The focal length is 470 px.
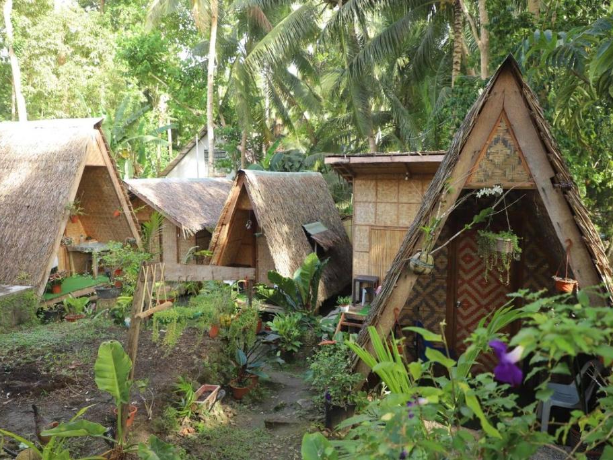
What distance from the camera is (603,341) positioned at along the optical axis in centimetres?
155

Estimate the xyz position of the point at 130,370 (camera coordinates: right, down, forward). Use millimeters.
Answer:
(-1553, 1245, 4153)

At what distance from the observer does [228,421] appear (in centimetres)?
549

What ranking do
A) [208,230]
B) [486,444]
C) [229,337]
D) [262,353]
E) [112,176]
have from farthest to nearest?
[208,230]
[112,176]
[262,353]
[229,337]
[486,444]

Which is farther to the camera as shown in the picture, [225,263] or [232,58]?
[232,58]

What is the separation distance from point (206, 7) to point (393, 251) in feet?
38.3

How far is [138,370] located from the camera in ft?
18.6

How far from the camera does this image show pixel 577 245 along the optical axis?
382 centimetres

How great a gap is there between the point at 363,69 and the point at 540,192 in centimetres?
1063

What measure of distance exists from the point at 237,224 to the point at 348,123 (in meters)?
9.56

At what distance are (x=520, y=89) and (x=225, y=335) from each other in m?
4.84

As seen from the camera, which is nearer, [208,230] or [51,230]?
[51,230]

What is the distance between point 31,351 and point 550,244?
254 inches

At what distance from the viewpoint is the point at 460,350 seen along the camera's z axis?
20.0 ft

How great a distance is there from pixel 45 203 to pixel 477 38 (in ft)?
29.9

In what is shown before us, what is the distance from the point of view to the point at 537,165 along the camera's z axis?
3.85 m

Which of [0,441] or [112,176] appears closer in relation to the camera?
[0,441]

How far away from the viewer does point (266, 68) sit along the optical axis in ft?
59.0

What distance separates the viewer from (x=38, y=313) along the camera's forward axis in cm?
837

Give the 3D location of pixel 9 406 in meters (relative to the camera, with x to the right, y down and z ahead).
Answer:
(-3.03, 1.80, 4.81)

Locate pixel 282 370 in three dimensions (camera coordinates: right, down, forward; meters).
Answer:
(-0.39, 2.26, 7.51)

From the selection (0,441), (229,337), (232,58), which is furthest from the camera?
(232,58)

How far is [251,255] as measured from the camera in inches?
446
